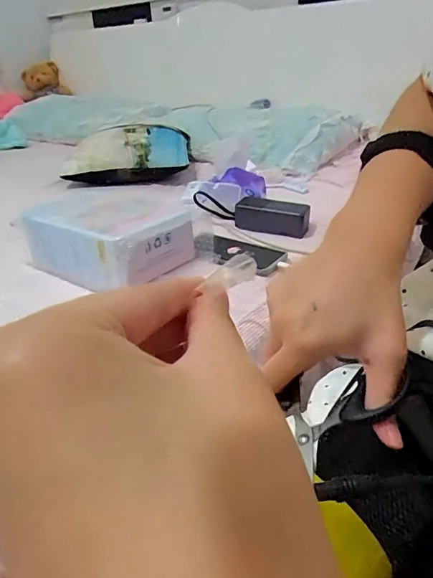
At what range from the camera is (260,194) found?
0.855m

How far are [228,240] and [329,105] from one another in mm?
770

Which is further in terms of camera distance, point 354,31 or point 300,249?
point 354,31

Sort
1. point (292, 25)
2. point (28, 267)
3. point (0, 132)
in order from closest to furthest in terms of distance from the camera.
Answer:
point (28, 267), point (292, 25), point (0, 132)

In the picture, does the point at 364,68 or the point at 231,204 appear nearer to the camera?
the point at 231,204

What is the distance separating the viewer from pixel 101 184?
100.0 cm

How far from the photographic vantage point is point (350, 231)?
29.3 centimetres

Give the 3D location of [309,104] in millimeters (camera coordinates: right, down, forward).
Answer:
(271, -539, 1207)

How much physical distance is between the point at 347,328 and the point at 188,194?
2.389 feet

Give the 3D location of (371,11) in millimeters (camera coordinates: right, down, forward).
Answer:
(421, -753, 1120)

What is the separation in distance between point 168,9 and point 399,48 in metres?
0.871

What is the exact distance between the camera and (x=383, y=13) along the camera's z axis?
1.121 m

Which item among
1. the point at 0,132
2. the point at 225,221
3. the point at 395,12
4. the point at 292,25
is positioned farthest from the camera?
the point at 0,132

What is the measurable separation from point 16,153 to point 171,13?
0.787 m

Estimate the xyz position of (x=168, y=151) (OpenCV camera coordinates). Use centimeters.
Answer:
(-11.8, -34.0, 102.2)

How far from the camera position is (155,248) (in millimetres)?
563

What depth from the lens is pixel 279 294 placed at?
27.2cm

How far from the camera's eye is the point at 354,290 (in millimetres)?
260

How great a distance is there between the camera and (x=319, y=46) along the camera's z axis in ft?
3.912

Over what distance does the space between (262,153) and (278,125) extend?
15.6cm

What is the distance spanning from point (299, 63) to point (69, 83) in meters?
1.679

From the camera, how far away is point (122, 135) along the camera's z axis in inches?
39.97

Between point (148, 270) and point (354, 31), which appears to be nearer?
point (148, 270)
